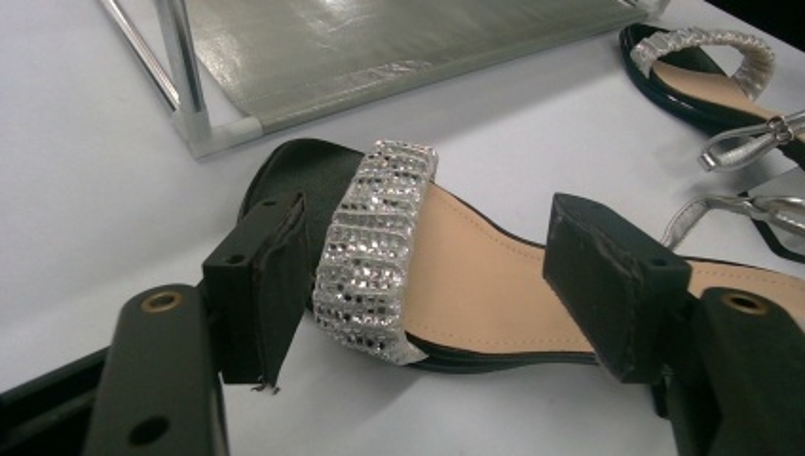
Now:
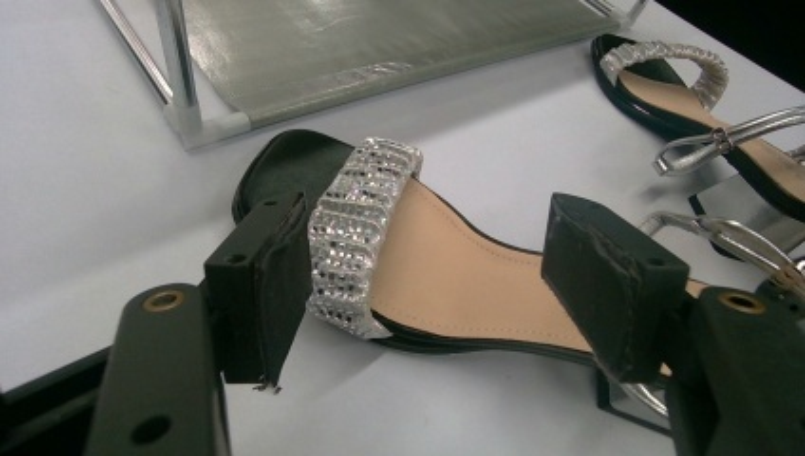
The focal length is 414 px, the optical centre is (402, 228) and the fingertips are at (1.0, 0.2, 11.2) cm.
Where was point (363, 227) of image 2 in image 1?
[388, 239]
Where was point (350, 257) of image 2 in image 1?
[377, 275]
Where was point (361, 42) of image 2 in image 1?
[377, 41]
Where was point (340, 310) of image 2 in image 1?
[371, 336]
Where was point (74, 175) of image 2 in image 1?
[79, 188]
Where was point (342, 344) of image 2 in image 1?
[376, 374]
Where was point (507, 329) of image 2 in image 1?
[556, 340]
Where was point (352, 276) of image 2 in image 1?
[382, 297]
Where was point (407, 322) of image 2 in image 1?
[443, 340]
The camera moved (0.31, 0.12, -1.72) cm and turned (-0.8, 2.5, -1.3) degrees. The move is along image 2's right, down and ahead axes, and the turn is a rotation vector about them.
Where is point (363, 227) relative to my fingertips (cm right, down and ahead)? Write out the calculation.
In image 1: (388, 239)
Lens distortion: small
Corrected for the turn = (388, 239) rotated by (0.8, -2.5, 1.3) degrees = (370, 233)
Disparity in x = 370 - 363 = 7 px, too small to triangulate
Depth ~ 16.6 cm
Right of the camera = (x - centre x) * depth / focal length = (363 - 402) * 16.6 / 414 = -1.6 cm
Down from the camera = (y - centre y) * depth / focal length = (227 - 228) * 16.6 / 414 = 0.0 cm
From the fingertips = (right, down, depth) - fingertips = (-1.6, 0.0, 16.6) - (1.0, 0.2, 11.2) = (-2.6, -0.2, 5.4) cm
Between the fingers? no
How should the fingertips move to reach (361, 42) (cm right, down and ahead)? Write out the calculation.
In image 1: (377, 41)
Lens distortion: small
Corrected for the turn = (377, 41) rotated by (0.8, -2.5, 1.3) degrees = (363, 33)
Disparity in y = 33 - 42 = -9 px, too small to triangulate
Depth ~ 30.3 cm
Right of the camera = (x - centre x) * depth / focal length = (361 - 402) * 30.3 / 414 = -3.0 cm
Down from the camera = (y - centre y) * depth / focal length = (42 - 228) * 30.3 / 414 = -13.6 cm
From the fingertips = (right, down, depth) - fingertips = (-3.0, -13.6, 30.3) - (1.0, 0.2, 11.2) = (-4.0, -13.8, 19.1) cm
Between the fingers? no
